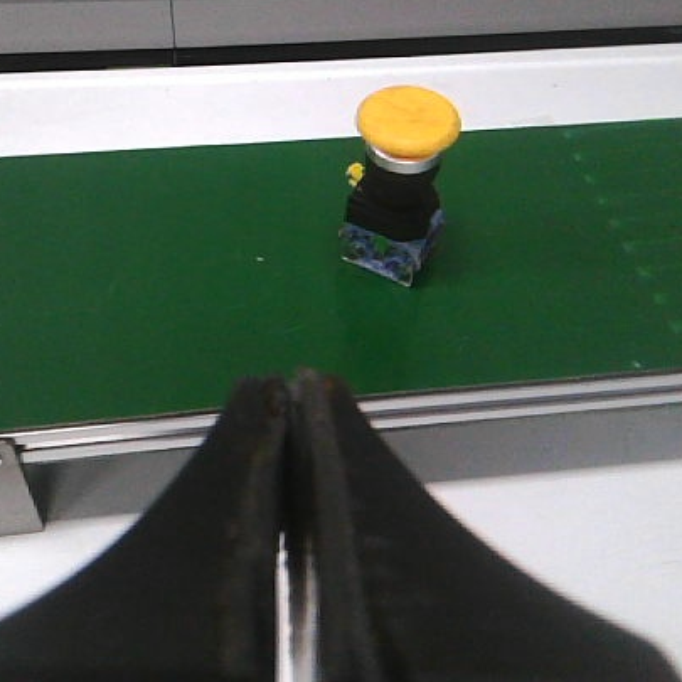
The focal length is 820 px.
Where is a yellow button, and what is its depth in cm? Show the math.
Location: (406, 120)
Endpoints: (357, 122), (460, 122)
Apparent size = 460 - 357 = 103 px
Real size ~ 3.7 cm
Distance = focal length * real size / apparent size = 820 * 3.7 / 103 = 29.5 cm
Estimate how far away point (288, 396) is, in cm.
11.2
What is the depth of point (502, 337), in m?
0.323
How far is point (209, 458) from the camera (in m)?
0.091
